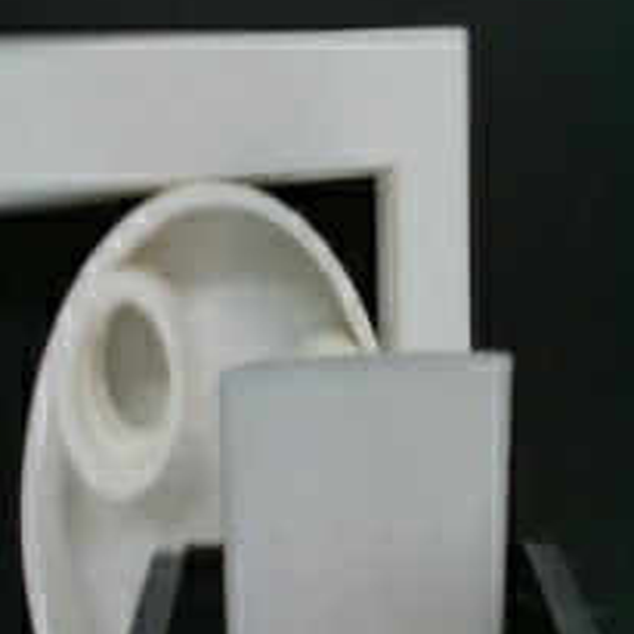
Prompt: Please tell me the depth of the surface at (35, 360) as seen from the camera. [centimeters] Number only.
Response: 15.5

Prompt: camera to the surface at (620, 555) distance pls
[centimeters] Number only.
Response: 17.2

Prompt: How far from the camera would you say the surface at (100, 449) is? [centimeters] Number only.
Response: 13.4

